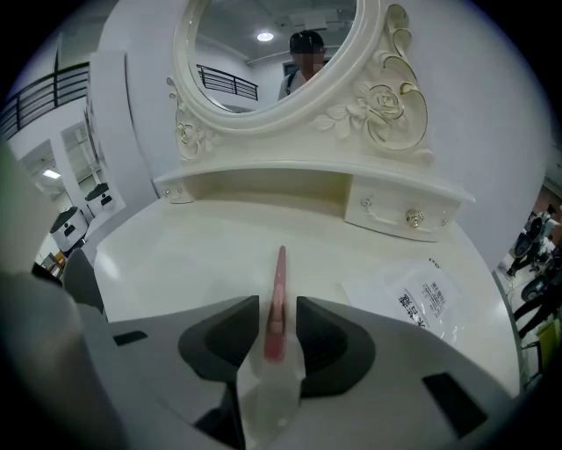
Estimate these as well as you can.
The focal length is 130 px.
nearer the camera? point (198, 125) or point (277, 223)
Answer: point (277, 223)
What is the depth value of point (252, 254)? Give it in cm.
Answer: 16.2 cm
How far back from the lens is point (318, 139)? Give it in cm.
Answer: 22.2 cm
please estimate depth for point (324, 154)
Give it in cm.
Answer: 23.0 cm
